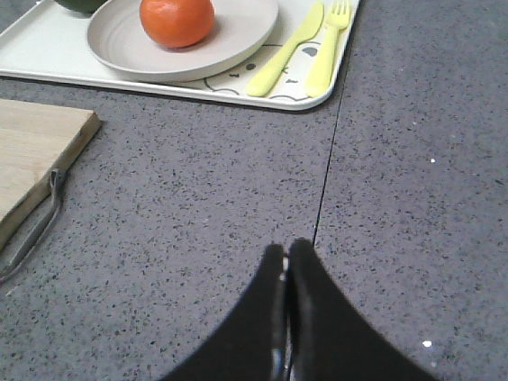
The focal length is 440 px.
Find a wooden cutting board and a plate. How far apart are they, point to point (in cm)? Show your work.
Wooden cutting board: at (42, 137), depth ≈ 36.9 cm
Plate: at (245, 3), depth ≈ 52.5 cm
Offset in the image plane ≈ 22.4 cm
Depth offset = 52.5 − 36.9 = 15.6 cm
Straight-line distance = √(offset in the image plane² + depth offset²) = √(22.4² + 15.6²) = 27.3 cm
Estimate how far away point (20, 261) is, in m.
0.30
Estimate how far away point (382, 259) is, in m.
0.29
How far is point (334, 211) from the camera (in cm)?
31.6
